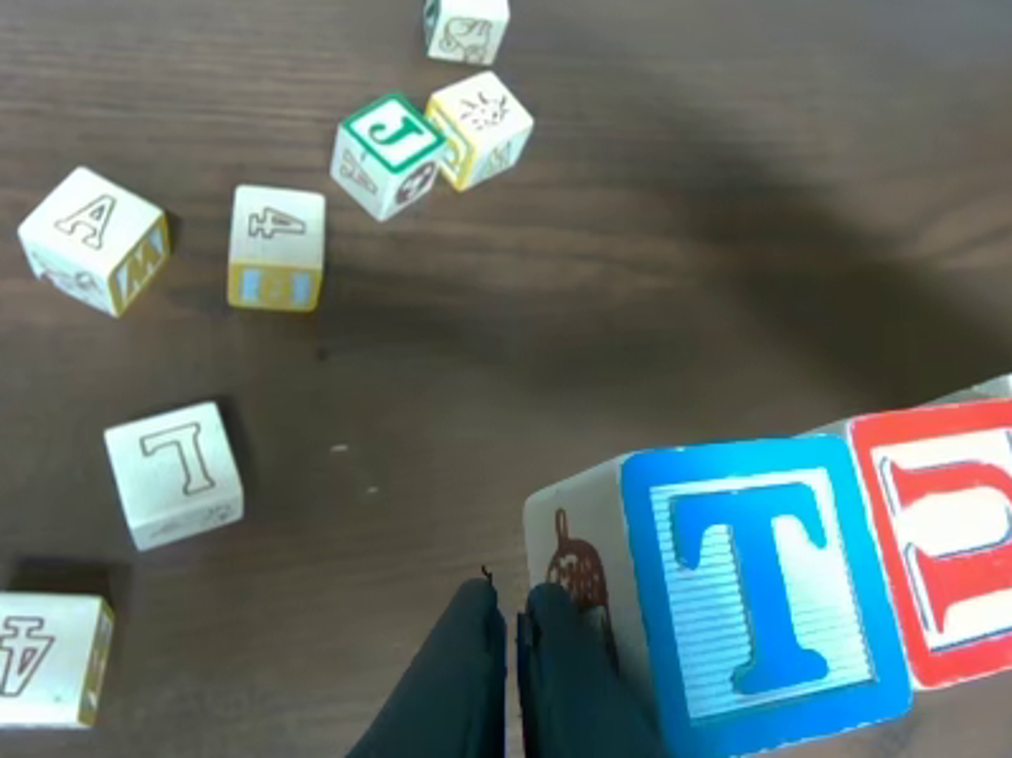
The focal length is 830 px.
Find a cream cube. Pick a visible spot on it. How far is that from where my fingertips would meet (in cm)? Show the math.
Where the fingertips would meet: pixel (510, 624), depth: about 9.5 cm
Cream cube: pixel (24, 670), depth: about 19.3 cm
Ahead = object depth - fingertip depth = 19.3 - 9.5 = 9.8 cm
Right of the fingertips: about -11.6 cm
Down from the fingertips: about 4.6 cm
Distance = sqrt(ahead^2 + right^2 + down^2) = sqrt(9.8^2 + (-11.6)^2 + 4.6^2) = 15.9 cm
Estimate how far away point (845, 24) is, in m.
0.472
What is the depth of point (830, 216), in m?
0.395
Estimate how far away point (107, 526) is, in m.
0.239
